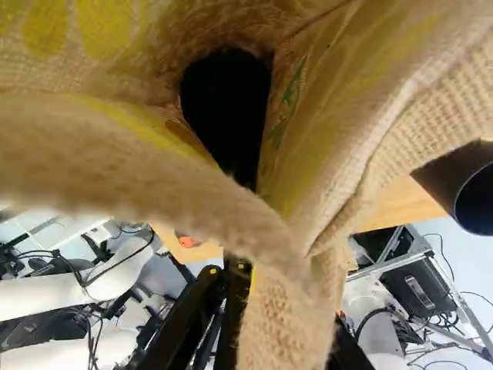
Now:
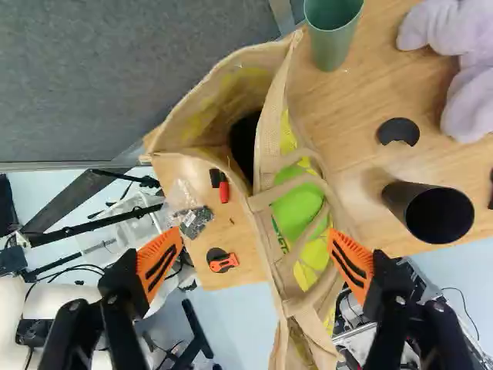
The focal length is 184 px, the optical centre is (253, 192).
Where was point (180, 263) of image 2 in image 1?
[151, 232]
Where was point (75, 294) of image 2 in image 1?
[19, 293]
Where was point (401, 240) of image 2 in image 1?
[411, 207]
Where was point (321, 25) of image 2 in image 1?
out of view
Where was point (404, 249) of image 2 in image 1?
[412, 218]
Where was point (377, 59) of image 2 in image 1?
out of view
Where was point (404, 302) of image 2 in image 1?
on the gripper
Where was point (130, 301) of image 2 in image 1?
on the gripper
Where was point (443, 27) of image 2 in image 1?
out of view
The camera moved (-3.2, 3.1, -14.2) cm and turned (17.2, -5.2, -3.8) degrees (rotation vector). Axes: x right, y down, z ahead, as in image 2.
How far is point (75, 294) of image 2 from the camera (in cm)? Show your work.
In image 1: (19, 293)
Lens distortion: too large to triangulate
Depth by eye ~ 52.1 cm
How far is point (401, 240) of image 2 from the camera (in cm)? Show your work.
In image 1: (411, 207)
Lens distortion: small
Without the rotation = (411, 207) rotated by (-17.2, 5.2, 3.8) degrees = (455, 284)
Disparity in x = 455 - 401 = 54 px
Pixels from centre = 455 - 253 = 202 px
Depth = (focal length * move right - pixels from centre * move ahead) / disparity = (184 * (-3.2) - 202 * (-14.2)) / 54 = (-588.8 - (-2868.4)) / 54 = 2279.6 / 54 = 42.2 cm
